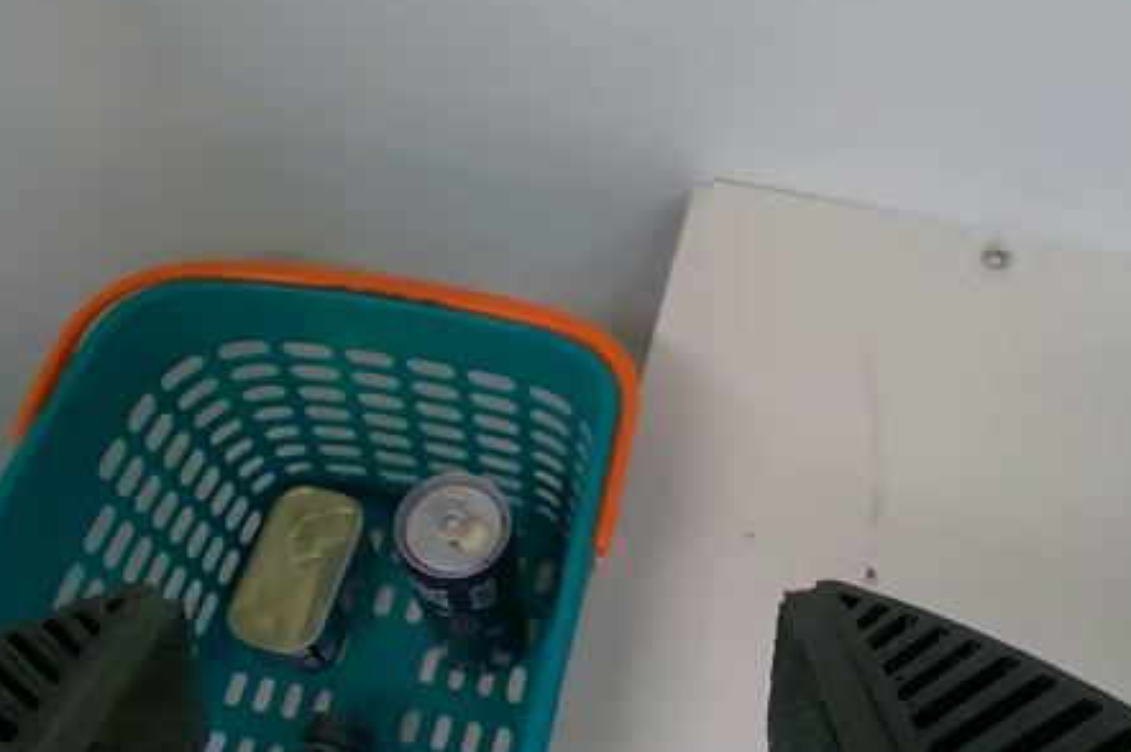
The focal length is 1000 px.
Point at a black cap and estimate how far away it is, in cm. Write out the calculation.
Location: (336, 735)
Edge pixels: (305, 727), (369, 743)
Span in the image = √((369 - 305)² + (743 - 727)²) = 66 px
True span ≈ 3.5 cm
Distance from the camera = focal length × true span / span in the image = 1000 × 3.5 / 66 = 53.0 cm
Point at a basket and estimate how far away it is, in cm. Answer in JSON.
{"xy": [211, 384], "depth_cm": 54.8}
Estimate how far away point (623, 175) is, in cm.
58.8
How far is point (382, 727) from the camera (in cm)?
58.7
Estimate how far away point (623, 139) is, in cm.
56.6
